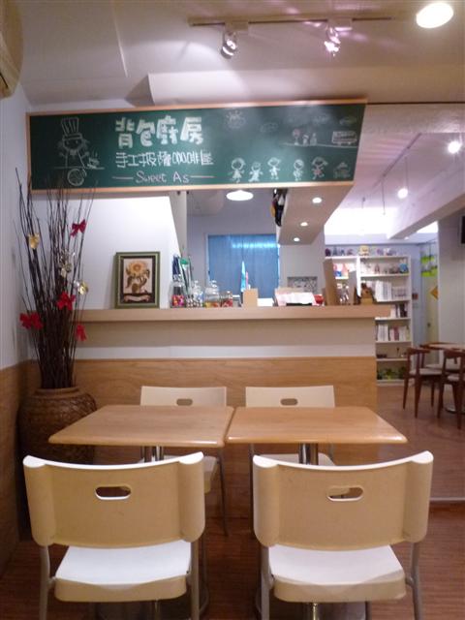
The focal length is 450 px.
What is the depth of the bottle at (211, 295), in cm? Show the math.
Edge pixels: (211, 280), (212, 307)
Real size ~ 15.7 cm
Apparent size = sqrt((212 - 211)**2 + (307 - 280)**2) = 27 px
Distance = focal length * real size / apparent size = 450 * 15.7 / 27 = 261.7 cm
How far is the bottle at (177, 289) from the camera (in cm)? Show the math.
Edge pixels: (178, 274), (178, 307)
Real size ~ 18.5 cm
Apparent size = 307 - 274 = 33 px
Distance = focal length * real size / apparent size = 450 * 18.5 / 33 = 252.3 cm
